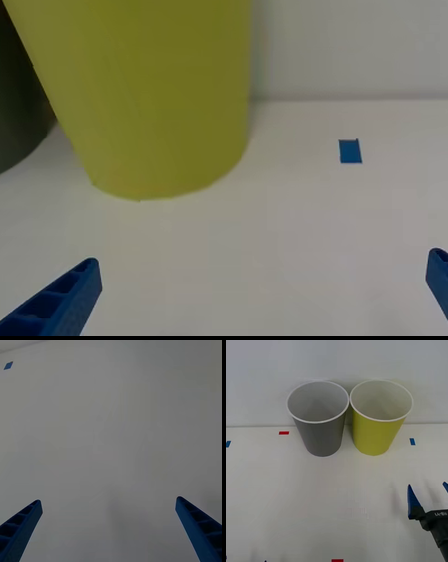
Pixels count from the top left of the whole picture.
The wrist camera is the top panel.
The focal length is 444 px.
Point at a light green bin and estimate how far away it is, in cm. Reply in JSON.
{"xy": [143, 32], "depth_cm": 27.3}
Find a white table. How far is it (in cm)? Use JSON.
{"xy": [289, 318], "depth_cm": 25.9}
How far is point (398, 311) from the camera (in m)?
0.260
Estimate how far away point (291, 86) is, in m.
0.486
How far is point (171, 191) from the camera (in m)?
0.358
